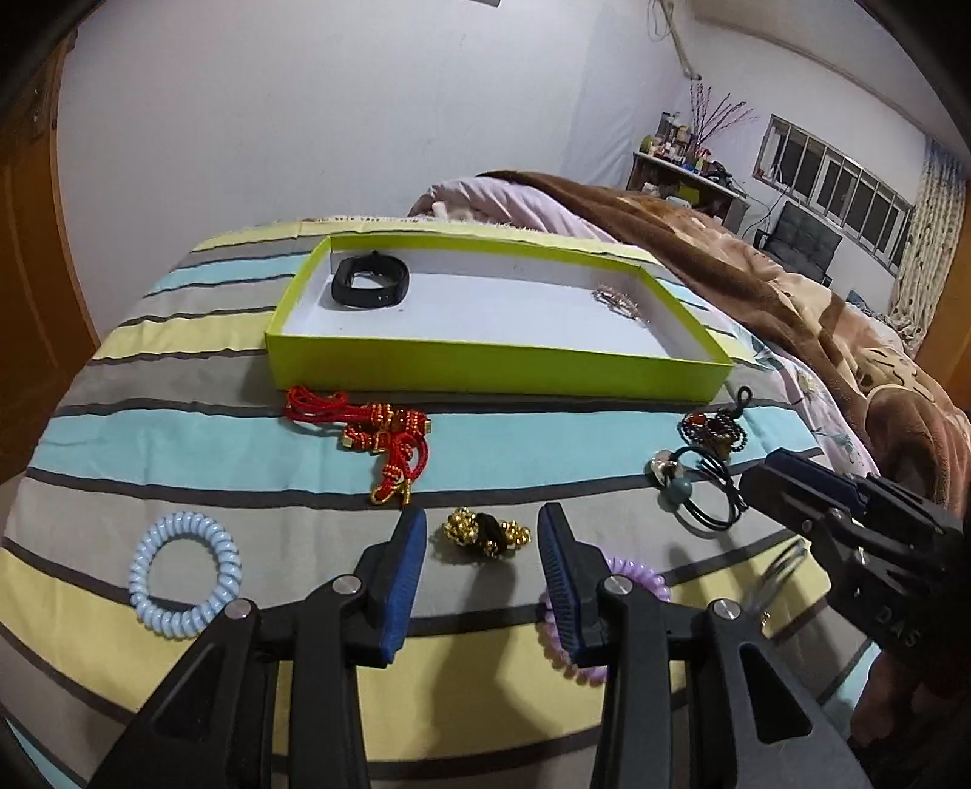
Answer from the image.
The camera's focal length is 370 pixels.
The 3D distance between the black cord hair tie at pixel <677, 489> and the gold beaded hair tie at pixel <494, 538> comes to 3.8 in.
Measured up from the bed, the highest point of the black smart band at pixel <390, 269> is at 0.6 in.
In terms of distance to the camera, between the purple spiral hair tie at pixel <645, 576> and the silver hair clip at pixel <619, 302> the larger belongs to the silver hair clip.
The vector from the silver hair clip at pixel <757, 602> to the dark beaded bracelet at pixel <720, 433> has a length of 4.1 in.
